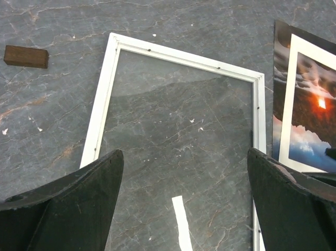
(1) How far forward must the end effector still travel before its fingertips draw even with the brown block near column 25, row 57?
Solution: 25.0 centimeters
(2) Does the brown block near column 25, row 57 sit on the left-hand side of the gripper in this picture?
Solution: yes
